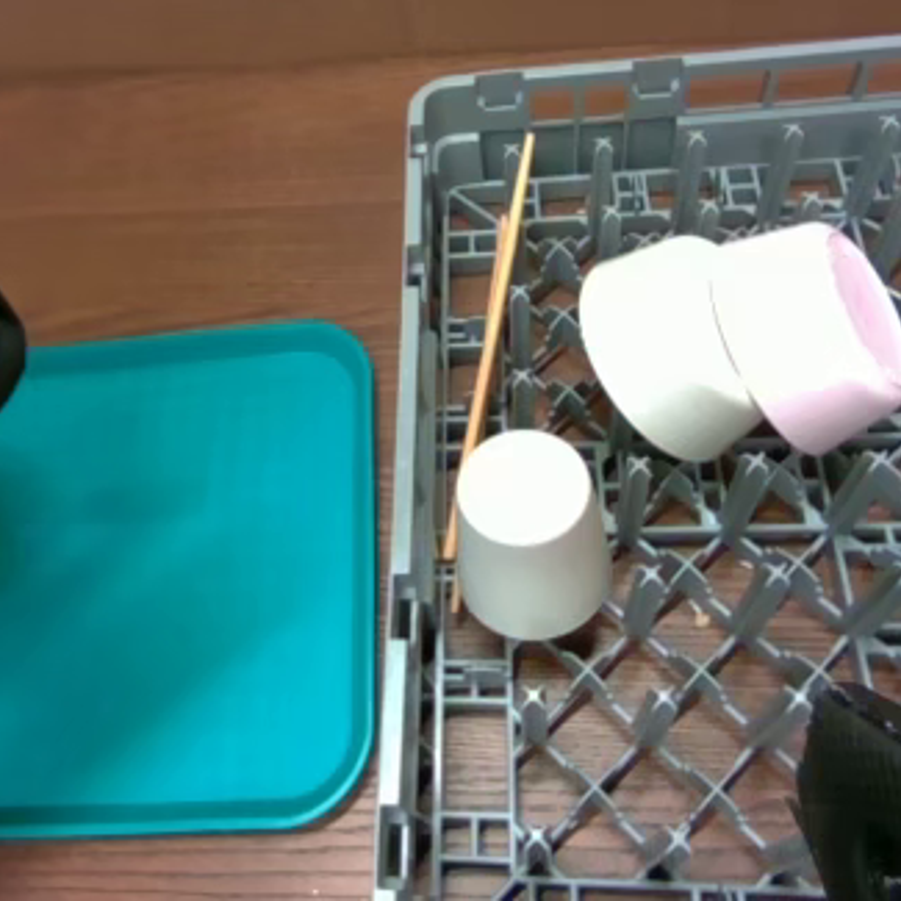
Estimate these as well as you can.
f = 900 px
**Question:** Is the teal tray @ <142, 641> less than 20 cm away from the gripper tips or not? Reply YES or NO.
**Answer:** NO.

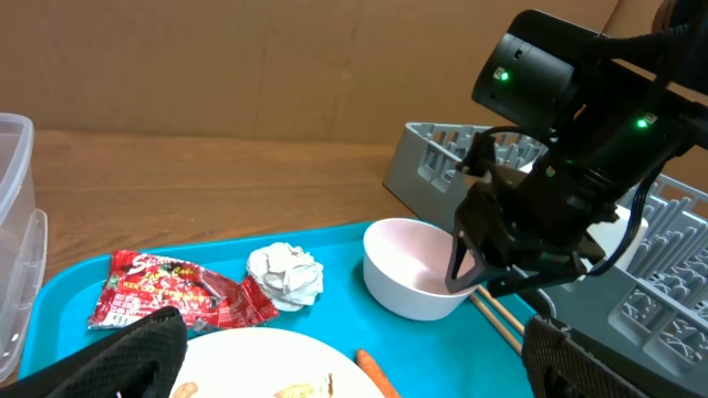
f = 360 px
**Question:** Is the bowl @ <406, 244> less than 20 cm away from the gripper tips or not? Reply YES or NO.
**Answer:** NO.

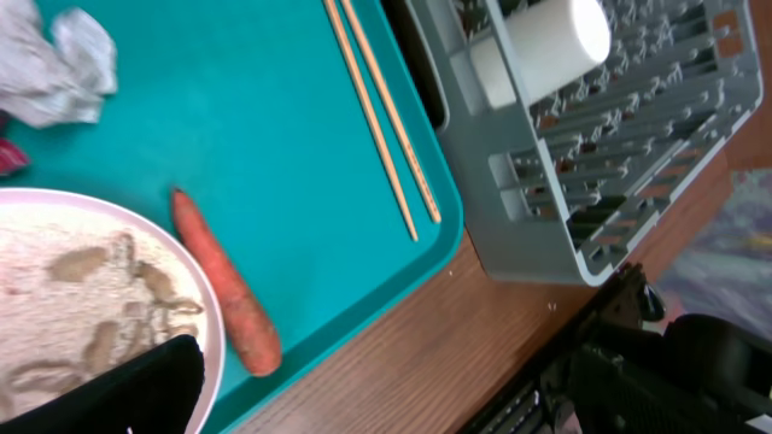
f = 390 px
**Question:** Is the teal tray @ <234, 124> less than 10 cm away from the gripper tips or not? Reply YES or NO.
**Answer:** NO.

